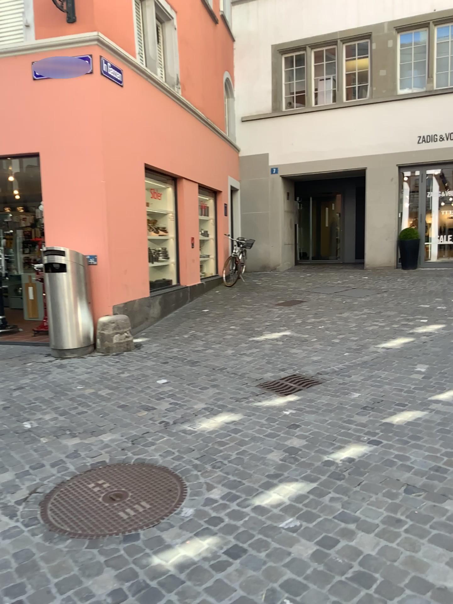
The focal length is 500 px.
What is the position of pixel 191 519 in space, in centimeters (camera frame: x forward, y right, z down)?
(240, -17, 105)

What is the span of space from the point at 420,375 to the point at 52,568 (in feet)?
10.9

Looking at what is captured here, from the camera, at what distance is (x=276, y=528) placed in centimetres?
227

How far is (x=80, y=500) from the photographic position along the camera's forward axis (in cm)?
263

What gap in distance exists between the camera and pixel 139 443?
3.32 m

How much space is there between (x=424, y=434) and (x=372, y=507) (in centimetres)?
99

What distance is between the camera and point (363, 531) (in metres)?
2.21

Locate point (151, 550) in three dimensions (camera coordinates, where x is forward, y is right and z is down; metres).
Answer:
(2.19, -0.33, 1.09)

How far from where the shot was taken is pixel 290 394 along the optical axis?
4137 millimetres

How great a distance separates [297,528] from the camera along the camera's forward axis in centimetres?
226

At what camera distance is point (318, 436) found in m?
3.25

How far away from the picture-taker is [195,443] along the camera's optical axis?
3.26m

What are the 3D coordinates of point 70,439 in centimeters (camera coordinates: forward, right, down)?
(344, -107, 95)

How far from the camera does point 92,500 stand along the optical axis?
263 centimetres

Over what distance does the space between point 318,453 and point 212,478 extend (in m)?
0.68
